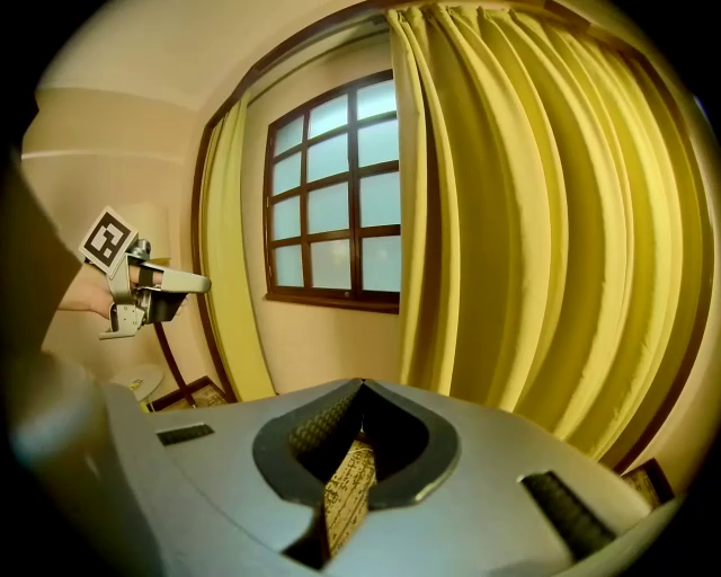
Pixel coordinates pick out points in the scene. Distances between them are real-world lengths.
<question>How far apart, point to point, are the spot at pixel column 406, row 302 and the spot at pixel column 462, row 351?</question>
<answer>9 in.</answer>
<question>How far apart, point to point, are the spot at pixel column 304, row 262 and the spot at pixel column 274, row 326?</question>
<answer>19 in.</answer>
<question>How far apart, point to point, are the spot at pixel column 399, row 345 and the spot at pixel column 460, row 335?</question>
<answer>7 in.</answer>
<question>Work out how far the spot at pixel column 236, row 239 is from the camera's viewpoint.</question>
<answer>31 in.</answer>
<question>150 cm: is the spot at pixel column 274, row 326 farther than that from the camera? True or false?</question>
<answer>False.</answer>
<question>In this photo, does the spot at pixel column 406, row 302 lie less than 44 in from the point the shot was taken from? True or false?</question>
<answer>True.</answer>
